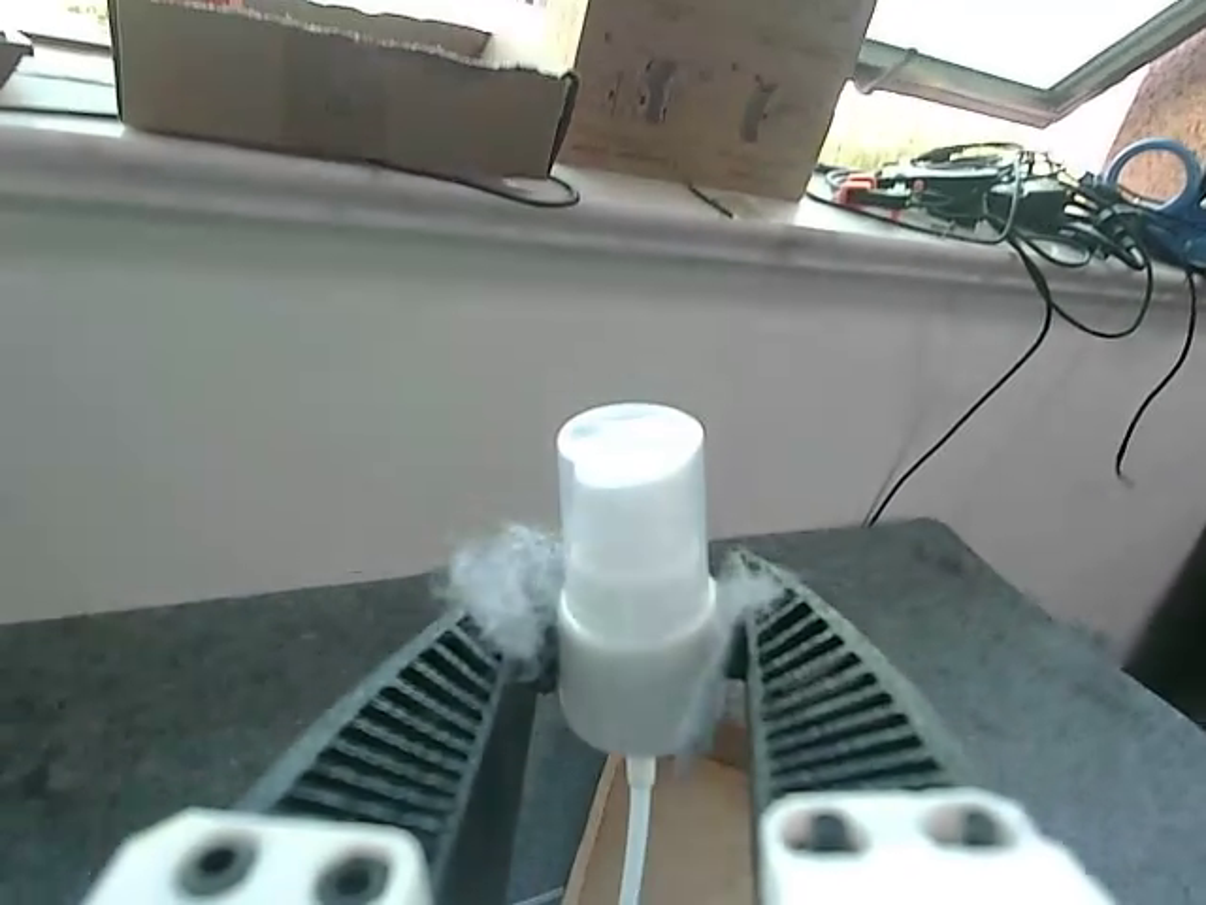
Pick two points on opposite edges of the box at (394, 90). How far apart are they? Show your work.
True size ≈ 19.3 cm
Endpoints: (115, 49), (568, 117)
Apparent size = √((568 - 115)² + (117 - 49)²) = 458 px
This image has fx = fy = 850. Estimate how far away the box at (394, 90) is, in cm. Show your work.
Depth = focal length × true size / apparent size = 850 × 19.3 / 458 = 35.8 cm
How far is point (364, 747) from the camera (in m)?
0.094
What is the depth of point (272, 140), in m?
0.366
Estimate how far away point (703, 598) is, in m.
0.116
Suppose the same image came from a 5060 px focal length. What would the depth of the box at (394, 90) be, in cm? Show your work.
Depth = focal length × true size / apparent size = 5060 × 19.3 / 458 = 213.2 cm
